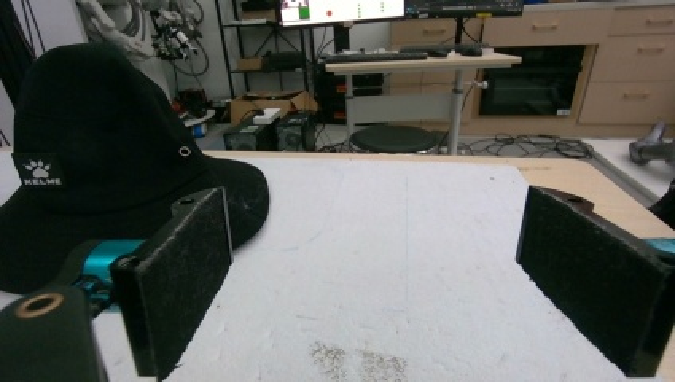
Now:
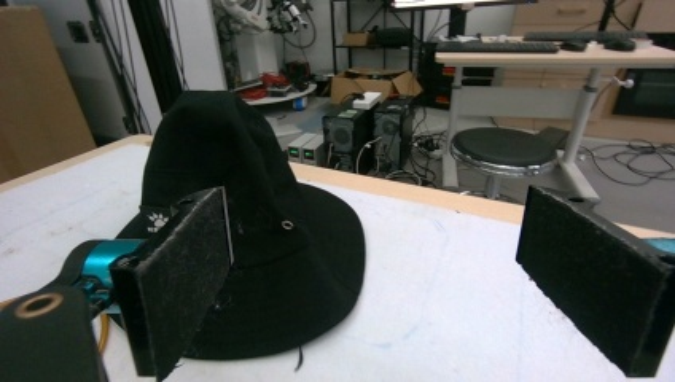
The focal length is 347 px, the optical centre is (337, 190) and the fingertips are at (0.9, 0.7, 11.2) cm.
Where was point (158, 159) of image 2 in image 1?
[32, 102]
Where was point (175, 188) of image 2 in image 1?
[57, 135]
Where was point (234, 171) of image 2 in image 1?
[123, 115]
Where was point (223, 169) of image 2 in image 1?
[111, 115]
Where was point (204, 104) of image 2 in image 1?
[82, 47]
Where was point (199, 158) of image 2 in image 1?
[82, 102]
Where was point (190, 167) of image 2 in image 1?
[72, 112]
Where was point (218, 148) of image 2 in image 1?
[104, 91]
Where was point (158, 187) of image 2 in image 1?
[35, 131]
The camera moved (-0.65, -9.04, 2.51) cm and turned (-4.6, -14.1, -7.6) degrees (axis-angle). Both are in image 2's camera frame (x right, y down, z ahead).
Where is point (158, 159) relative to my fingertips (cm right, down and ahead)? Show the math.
Same point in image 1: (32, 102)
Lens distortion: small
Corrected for the turn = (32, 102) rotated by (4.6, 14.1, 7.6) degrees = (166, 58)
Disparity in y = 58 - 159 = -101 px
Pixels from centre = 58 - 190 = -132 px
Depth = (focal length * move down - pixels from centre * move ahead) / disparity = (347 * (-9.04) - (-132) * 2.51) / (-101) = (-3136.88 - (-331.32)) / (-101) = -2805.56 / (-101) = 27.8 cm
Right of the camera: about -14.5 cm
Down from the camera: about -2.4 cm
Offset = (right, down, depth) - fingertips = (-14.5, -2.4, 27.8) - (0.9, 0.7, 11.2) = (-15.4, -3.1, 16.6) cm
Would closing now pinch that exact spot? no
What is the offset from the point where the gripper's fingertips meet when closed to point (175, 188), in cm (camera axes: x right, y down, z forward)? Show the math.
Same point in image 1: (57, 135)
Lens distortion: small
Corrected for the turn = (57, 135) rotated by (4.6, 14.1, 7.6) degrees = (183, 89)
Disparity in y = 89 - 188 = -99 px
Pixels from centre = 89 - 190 = -101 px
Depth = (focal length * move down - pixels from centre * move ahead) / disparity = (347 * (-9.04) - (-101) * 2.51) / (-99) = (-3136.88 - (-253.51)) / (-99) = -2883.37 / (-99) = 29.1 cm
Right of the camera = (x - centre x) * depth / focal length = (175 - 337) * 29.1 / 347 = -13.6 cm
Down from the camera = (y - centre y) * depth / focal length = (188 - 190) * 29.1 / 347 = -0.2 cm
Offset = (right, down, depth) - fingertips = (-13.6, -0.2, 29.1) - (0.9, 0.7, 11.2) = (-14.5, -0.9, 17.9) cm
Would closing now pinch that exact spot? no
